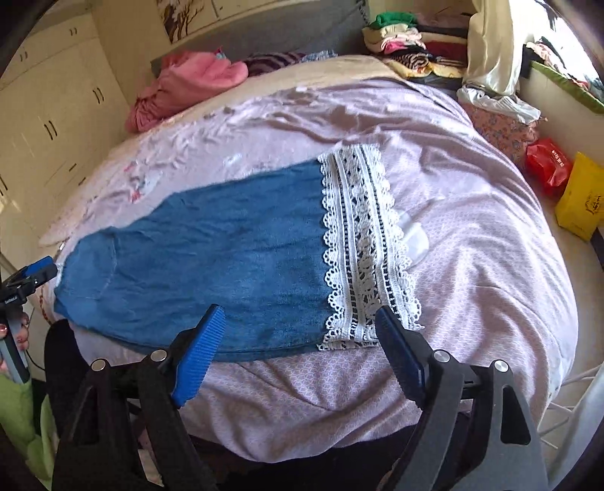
depth from camera for the surface at (x=274, y=157)
A rough figure will do. Tell me briefly.
Answer:
13 inches, roughly.
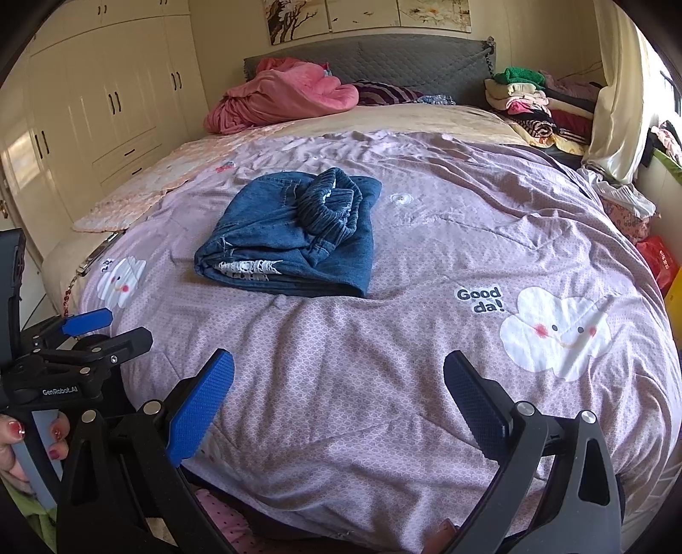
depth from camera for the surface at (x=250, y=245)
A rough figure will do. Tell me briefly.
Answer:
9 inches, roughly.
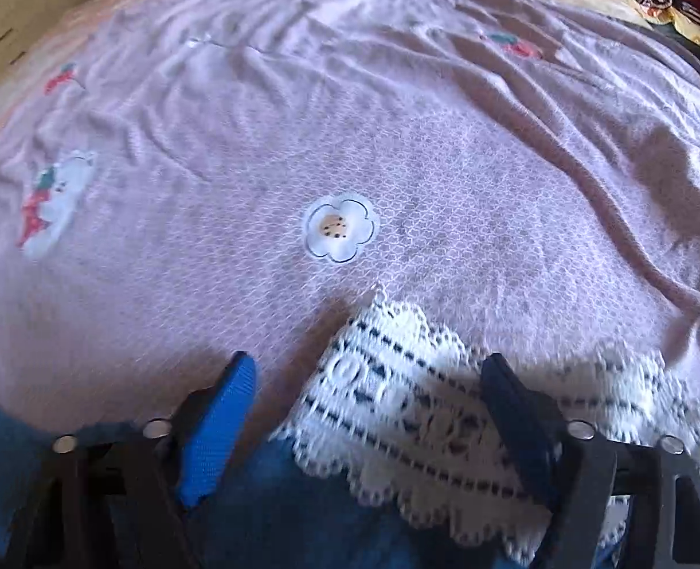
depth from camera for the surface at (x=399, y=228)
A rough figure will do. Tell me briefly.
Answer:
6 inches, roughly.
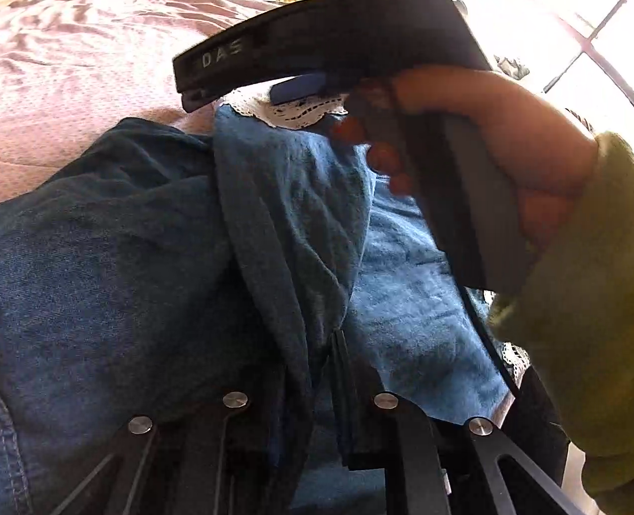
depth from camera for the surface at (x=455, y=324)
A rough figure will do. Tell me briefly.
Answer:
7 inches, roughly.
